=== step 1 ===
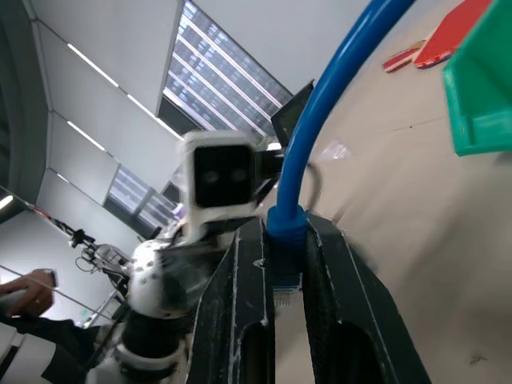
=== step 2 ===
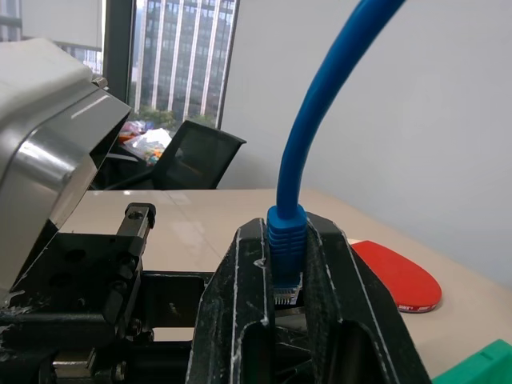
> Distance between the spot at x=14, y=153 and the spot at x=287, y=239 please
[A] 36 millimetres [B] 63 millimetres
[B]
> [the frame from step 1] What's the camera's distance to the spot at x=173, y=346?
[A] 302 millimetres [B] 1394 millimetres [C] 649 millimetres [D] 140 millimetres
[A]
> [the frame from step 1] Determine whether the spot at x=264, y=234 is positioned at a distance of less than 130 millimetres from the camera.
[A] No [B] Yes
[B]
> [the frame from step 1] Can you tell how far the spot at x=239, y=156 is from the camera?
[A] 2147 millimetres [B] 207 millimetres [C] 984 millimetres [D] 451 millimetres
[B]
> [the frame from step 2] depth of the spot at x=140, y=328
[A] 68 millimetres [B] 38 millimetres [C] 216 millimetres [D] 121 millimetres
[D]
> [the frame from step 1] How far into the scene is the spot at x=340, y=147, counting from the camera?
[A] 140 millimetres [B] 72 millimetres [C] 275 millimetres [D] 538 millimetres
[D]
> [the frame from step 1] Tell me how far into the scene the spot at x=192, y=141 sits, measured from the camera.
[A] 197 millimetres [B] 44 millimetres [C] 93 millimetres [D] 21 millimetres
[A]
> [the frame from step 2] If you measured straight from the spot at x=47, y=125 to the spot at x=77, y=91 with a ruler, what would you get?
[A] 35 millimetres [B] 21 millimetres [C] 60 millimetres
[B]
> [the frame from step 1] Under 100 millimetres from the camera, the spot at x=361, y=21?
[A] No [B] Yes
[B]
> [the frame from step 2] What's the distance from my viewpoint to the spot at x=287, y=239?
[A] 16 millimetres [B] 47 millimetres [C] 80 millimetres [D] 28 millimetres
[C]
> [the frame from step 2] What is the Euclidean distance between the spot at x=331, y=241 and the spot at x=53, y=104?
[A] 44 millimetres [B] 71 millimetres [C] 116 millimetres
[B]
